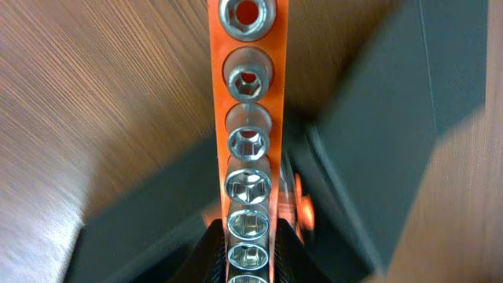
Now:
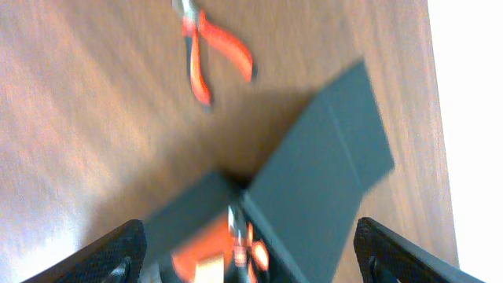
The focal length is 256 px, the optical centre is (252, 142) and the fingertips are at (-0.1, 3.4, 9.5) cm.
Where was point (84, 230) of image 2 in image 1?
[88, 183]
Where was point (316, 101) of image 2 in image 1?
[406, 4]
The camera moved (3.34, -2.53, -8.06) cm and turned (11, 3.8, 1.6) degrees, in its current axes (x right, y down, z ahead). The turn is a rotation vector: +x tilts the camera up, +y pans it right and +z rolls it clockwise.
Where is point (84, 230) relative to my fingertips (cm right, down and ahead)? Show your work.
In image 1: (88, 183)
Lens distortion: small
Without the rotation = (88, 183) rotated by (-11, -3.8, -1.6) degrees = (55, 245)
Parallax in x = 55 - 84 = -29 px
Pixels from centre = 55 - 252 = -197 px
Depth = (focal length · move right - pixels from centre · move ahead) / parallax = (256 · 3.34 - (-197) · (-8.06)) / (-29) = (855.04 - 1587.82) / (-29) = -732.78 / (-29) = 25.3 cm
Right of the camera ≈ -16.8 cm
Down from the camera ≈ 8.9 cm
From the fingertips = (right, down, depth) - fingertips = (-16.8, 8.9, 25.3) - (-0.1, 3.4, 9.5) = (-16.7, 5.5, 15.8) cm
If I closed now, would that point be between the fingertips? no
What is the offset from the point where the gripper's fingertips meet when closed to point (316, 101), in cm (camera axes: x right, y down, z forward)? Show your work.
In image 1: (406, 4)
Lens distortion: small
Without the rotation = (406, 4) rotated by (-11, -3.8, -1.6) degrees = (370, 62)
Parallax in x = 370 - 316 = 54 px
Pixels from centre = 370 - 252 = 118 px
Depth = (focal length · move right - pixels from centre · move ahead) / parallax = (256 · 3.34 - 118 · (-8.06)) / 54 = (855.04 - (-951.08)) / 54 = 1806.12 / 54 = 33.4 cm
Right of the camera = (x - centre x) · depth / focal length = (316 - 252) · 33.4 / 256 = 8.3 cm
Down from the camera = (y - centre y) · depth / focal length = (101 - 142) · 33.4 / 256 = -5.3 cm
From the fingertips = (right, down, depth) - fingertips = (8.3, -5.3, 33.4) - (-0.1, 3.4, 9.5) = (8.4, -8.7, 23.9) cm
If I closed now, would that point be between the fingertips? no
